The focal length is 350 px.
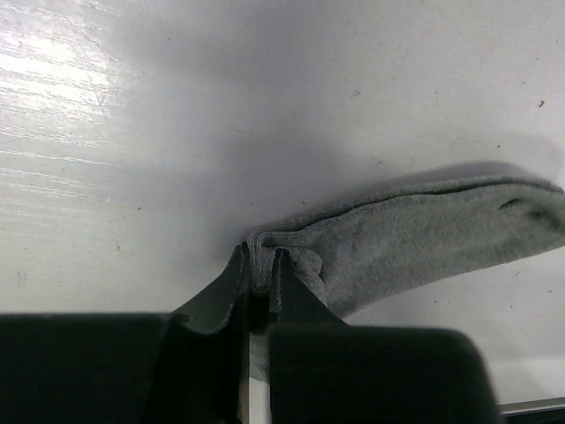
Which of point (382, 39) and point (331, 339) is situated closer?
point (331, 339)

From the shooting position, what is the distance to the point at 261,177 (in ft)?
0.444

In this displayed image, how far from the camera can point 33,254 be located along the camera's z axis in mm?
131

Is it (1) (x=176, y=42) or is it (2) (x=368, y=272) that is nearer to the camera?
(1) (x=176, y=42)

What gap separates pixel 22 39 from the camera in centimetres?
9.2

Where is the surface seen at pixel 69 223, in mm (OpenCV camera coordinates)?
(-79, 4, 127)

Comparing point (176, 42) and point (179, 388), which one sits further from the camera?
point (176, 42)

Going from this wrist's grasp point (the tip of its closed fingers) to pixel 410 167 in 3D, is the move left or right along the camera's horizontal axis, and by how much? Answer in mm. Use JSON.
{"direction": "right", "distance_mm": 62}

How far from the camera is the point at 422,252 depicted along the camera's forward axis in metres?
0.180

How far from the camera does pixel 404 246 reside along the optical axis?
0.572 feet

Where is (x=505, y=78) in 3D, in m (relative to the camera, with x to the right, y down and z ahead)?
(0.089, -0.054, 0.135)

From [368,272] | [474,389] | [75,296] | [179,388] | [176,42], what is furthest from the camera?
[368,272]

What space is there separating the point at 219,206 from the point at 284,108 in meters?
0.046

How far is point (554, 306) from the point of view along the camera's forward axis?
10.42 inches

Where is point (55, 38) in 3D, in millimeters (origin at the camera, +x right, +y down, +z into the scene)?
(-62, -48, 94)

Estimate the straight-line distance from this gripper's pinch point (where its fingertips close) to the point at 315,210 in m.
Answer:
0.029

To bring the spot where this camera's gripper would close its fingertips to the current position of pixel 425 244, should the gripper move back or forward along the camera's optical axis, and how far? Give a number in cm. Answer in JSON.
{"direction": "forward", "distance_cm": 2.8}

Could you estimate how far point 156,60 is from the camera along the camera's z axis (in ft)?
0.337

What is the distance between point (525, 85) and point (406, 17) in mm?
65

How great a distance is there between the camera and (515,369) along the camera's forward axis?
1.24 inches

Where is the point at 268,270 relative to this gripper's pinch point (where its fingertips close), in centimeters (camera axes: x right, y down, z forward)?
(0.1, 0.7, 0.2)

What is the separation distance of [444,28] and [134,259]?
0.479ft

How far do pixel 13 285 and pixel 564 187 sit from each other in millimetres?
267

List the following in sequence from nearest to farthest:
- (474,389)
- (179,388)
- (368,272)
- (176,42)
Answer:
1. (474,389)
2. (179,388)
3. (176,42)
4. (368,272)

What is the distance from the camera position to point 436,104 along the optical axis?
13.5 centimetres

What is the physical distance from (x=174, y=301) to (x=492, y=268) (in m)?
0.188

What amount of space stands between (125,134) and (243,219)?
0.055 meters
